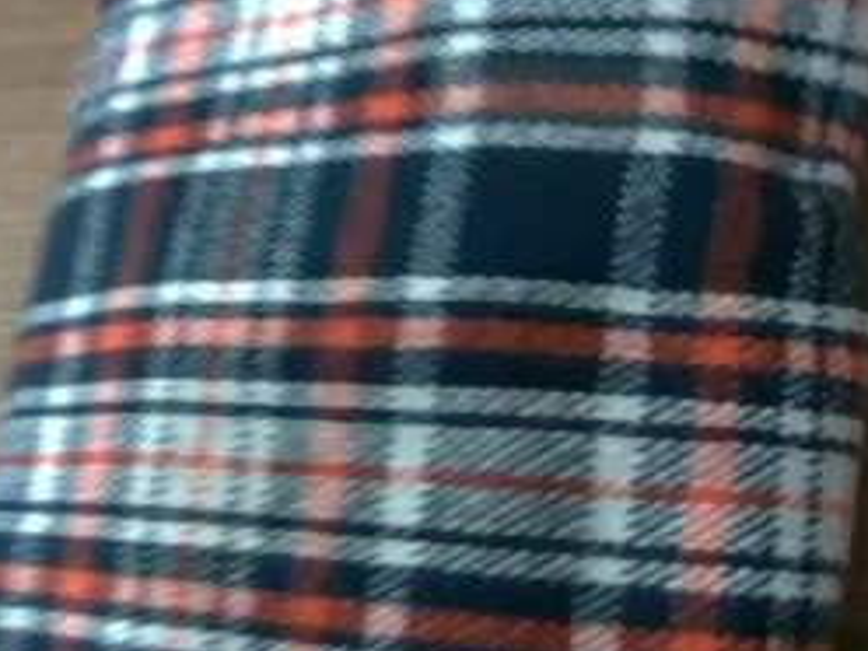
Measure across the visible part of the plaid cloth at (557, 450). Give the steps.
True size: about 13.2 cm
Opposite edges: (16, 368), (850, 495)
Size in pixels = sqrt((850 - 16)^2 + (495 - 368)^2) = 844 px
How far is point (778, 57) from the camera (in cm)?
15.6
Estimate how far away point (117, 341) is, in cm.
18.0
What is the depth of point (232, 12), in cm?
19.0
